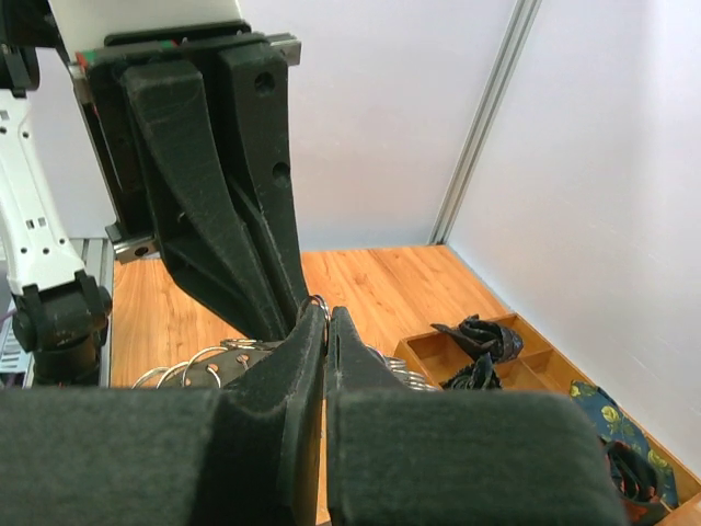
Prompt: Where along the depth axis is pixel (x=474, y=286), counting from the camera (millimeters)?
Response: 910 millimeters

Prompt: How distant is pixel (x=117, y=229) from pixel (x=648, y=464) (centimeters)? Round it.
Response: 64 centimeters

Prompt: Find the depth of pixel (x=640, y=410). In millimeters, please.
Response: 658 millimeters

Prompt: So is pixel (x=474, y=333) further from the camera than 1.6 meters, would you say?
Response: no

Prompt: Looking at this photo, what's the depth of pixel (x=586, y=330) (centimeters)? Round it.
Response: 73 centimeters

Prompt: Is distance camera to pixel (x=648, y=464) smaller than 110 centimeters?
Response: yes

